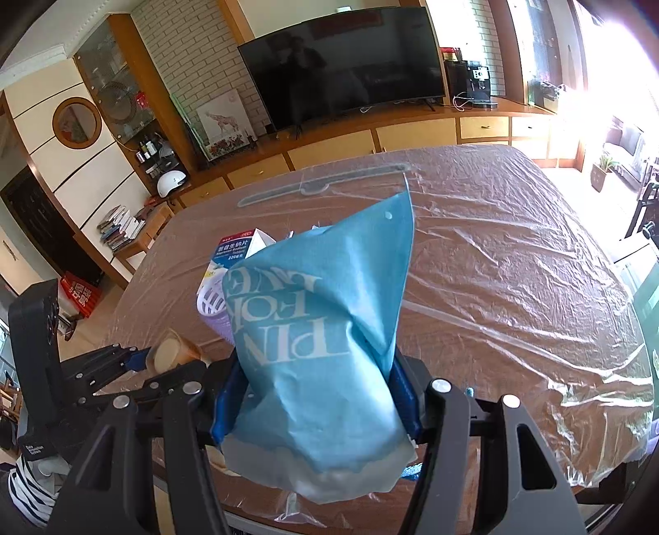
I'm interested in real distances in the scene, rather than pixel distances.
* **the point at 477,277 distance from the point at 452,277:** 2.3 cm
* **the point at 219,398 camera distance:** 7.0 cm
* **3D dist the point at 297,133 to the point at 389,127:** 63.1 cm
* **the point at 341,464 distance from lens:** 6.4 cm
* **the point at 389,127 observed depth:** 132.8 cm
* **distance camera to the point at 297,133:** 156.4 cm
